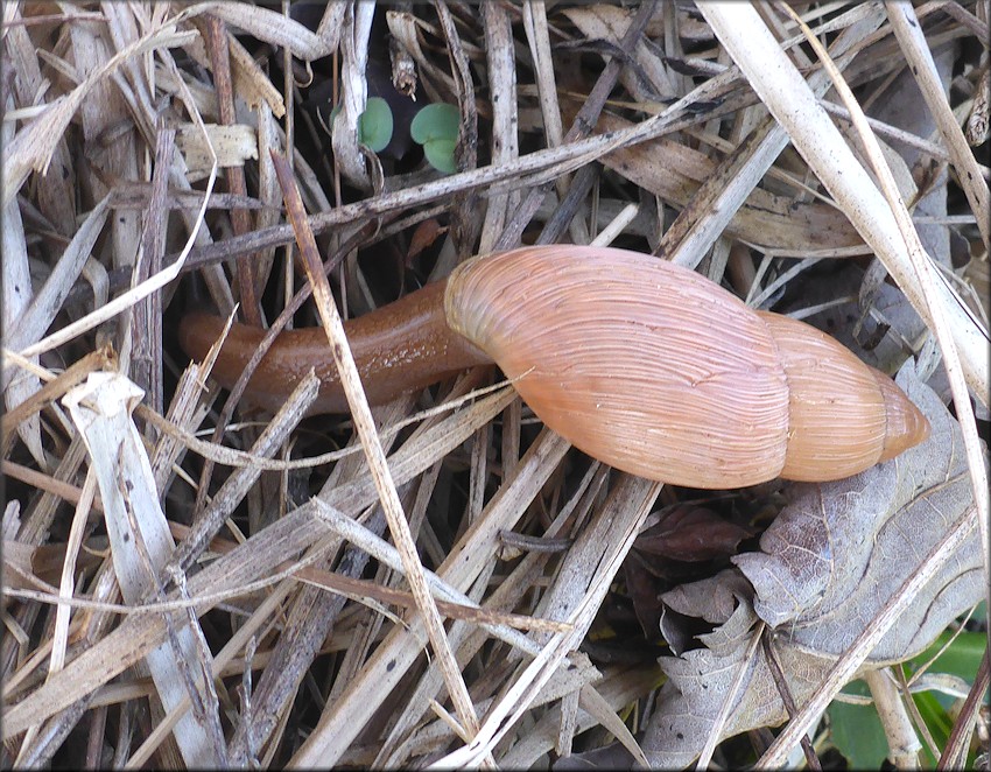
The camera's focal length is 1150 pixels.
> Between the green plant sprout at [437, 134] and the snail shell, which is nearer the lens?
the snail shell
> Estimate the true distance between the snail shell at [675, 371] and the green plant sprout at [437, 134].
4.4 cm
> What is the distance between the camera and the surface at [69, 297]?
12.9 cm
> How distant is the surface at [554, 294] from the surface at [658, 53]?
4.0 cm
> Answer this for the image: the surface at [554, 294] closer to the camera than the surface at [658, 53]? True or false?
true
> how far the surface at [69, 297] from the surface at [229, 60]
3.3 cm
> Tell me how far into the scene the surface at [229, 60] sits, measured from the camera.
13.2 cm
